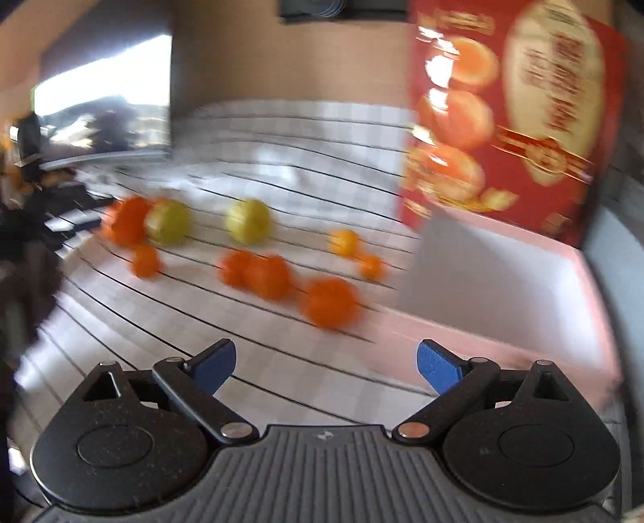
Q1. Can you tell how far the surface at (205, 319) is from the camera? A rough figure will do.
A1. The depth is 0.28 metres.

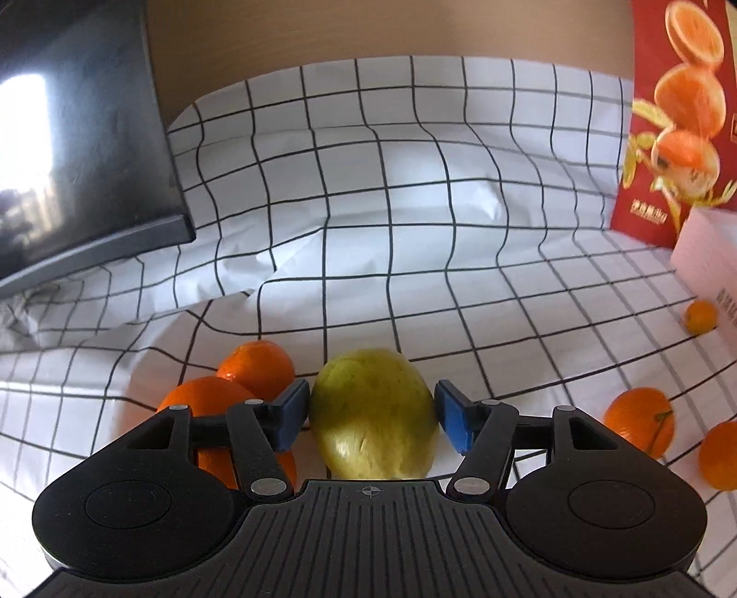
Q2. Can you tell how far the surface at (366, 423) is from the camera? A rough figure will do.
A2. The depth is 0.12 metres.

